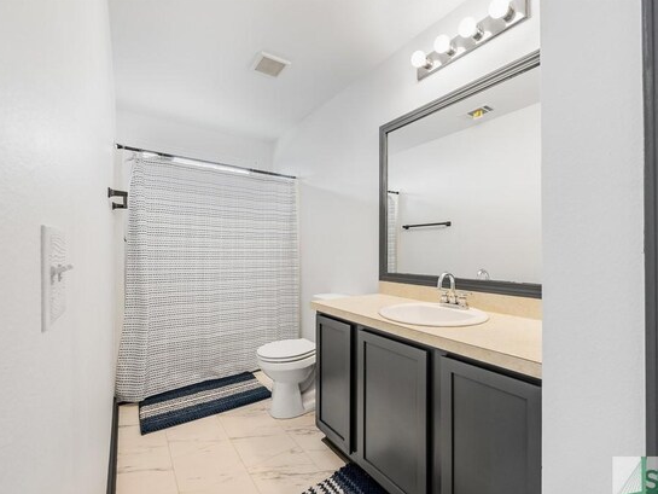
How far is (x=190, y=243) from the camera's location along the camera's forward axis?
9.39 feet

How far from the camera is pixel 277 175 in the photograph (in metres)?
3.27

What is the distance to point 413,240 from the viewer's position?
6.89 feet

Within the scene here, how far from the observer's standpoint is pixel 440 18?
75.6 inches

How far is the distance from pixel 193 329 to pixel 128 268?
68 cm

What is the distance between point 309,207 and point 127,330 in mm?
1767

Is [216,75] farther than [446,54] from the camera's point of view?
Yes

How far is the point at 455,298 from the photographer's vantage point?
68.0 inches

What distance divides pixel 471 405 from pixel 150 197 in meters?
2.59

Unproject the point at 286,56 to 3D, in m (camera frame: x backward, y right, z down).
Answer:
(-2.32, -0.28, -1.29)

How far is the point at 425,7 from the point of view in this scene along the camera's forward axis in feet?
6.06

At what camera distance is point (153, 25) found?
2066 mm

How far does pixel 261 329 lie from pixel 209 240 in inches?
36.6

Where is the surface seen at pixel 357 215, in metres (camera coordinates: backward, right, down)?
(-2.56, 0.23, -0.24)

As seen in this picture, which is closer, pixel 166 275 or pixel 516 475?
pixel 516 475

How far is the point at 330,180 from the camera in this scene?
291 cm

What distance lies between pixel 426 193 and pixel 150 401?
250 centimetres

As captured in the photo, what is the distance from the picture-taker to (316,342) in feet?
6.63

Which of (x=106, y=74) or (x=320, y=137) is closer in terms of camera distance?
(x=106, y=74)

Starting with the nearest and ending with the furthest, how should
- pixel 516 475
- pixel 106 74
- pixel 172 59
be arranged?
pixel 516 475, pixel 106 74, pixel 172 59

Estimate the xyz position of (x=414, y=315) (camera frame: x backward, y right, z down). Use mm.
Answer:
(-1801, 469, 373)

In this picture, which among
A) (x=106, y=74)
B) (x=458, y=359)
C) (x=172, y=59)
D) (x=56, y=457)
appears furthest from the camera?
(x=172, y=59)

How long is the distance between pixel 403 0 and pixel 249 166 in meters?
2.50
